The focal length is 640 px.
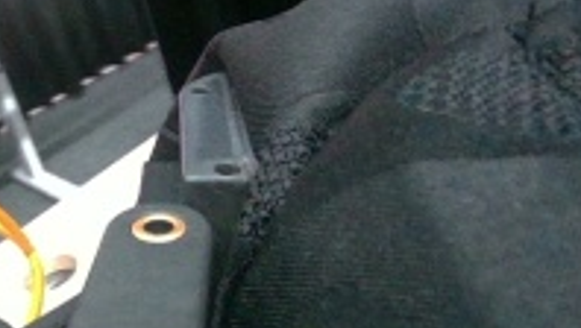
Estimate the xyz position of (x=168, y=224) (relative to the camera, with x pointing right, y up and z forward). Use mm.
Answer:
(-16, -8, 82)

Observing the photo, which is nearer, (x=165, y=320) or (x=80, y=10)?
(x=165, y=320)

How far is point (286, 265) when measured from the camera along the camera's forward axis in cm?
8.7

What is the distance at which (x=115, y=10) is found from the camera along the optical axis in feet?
8.263

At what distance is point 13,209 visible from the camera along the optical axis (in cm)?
182.7

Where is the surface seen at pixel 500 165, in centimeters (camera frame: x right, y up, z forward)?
(2.5, 0.0, 8.5)

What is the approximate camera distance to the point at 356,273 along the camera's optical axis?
3.25 inches

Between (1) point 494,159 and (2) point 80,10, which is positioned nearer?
(1) point 494,159

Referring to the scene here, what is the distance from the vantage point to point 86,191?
624 mm

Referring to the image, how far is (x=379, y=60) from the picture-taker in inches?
4.68

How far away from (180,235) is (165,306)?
12 mm

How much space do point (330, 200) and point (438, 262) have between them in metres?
0.016

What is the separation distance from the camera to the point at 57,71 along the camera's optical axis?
237.3cm

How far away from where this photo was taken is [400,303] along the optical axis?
0.259 ft

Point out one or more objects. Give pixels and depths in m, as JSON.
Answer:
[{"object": "dark fabric", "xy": [509, 238], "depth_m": 0.078}]

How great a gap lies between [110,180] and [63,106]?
1.953m

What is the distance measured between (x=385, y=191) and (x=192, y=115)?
49 millimetres

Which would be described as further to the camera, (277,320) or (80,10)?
(80,10)
